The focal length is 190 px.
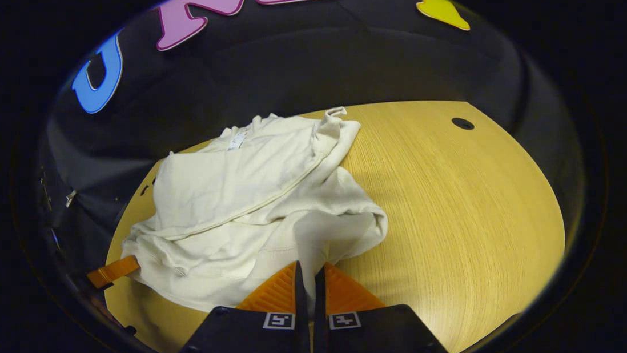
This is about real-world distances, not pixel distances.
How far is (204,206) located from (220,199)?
0.033 metres

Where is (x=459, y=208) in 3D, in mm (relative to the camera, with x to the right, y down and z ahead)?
(201, 45, 188)

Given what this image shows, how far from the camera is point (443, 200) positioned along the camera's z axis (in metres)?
0.205

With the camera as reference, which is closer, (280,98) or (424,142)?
(424,142)

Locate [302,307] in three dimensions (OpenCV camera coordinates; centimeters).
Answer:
(-0.5, 7.5, 7.1)

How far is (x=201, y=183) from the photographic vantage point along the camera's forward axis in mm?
306

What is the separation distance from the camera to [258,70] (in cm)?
31.8

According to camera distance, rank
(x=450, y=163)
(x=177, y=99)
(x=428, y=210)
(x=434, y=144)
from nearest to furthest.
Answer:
(x=428, y=210), (x=450, y=163), (x=434, y=144), (x=177, y=99)

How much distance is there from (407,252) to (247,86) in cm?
45.4

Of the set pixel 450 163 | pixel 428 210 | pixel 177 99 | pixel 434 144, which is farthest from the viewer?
pixel 177 99

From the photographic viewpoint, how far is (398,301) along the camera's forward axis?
13.2 cm

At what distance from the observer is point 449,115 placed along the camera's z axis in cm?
34.3

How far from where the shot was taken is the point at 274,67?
316 millimetres

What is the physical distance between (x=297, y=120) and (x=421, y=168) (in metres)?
0.290

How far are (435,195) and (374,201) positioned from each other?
92 millimetres

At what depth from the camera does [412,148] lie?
291 mm

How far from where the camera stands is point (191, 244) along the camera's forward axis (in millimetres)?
220

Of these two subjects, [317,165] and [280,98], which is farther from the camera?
[280,98]

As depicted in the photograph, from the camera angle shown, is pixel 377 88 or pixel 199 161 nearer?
pixel 199 161

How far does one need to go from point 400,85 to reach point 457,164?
10.52 inches

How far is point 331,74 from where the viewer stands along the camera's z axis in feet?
1.138

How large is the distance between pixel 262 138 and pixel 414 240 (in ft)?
1.149

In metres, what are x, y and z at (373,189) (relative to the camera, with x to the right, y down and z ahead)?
(0.085, 0.021, 0.249)
